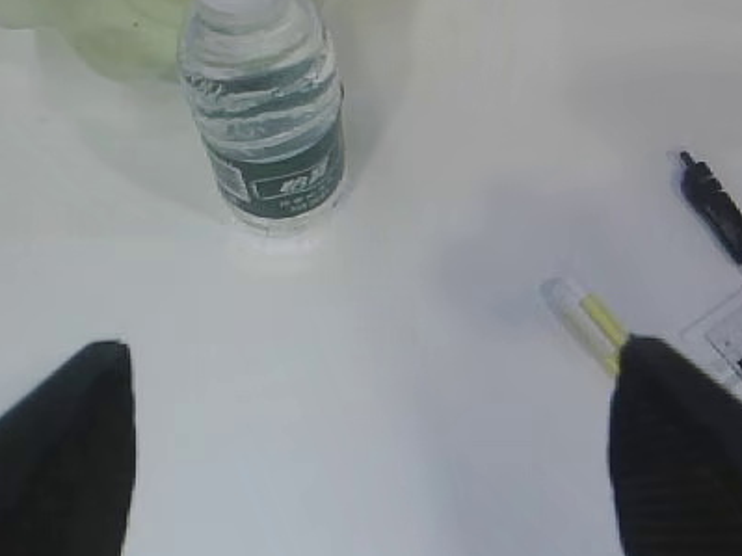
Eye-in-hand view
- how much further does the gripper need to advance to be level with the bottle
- Roughly 20.3 cm ahead of the tips.
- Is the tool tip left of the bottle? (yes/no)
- No.
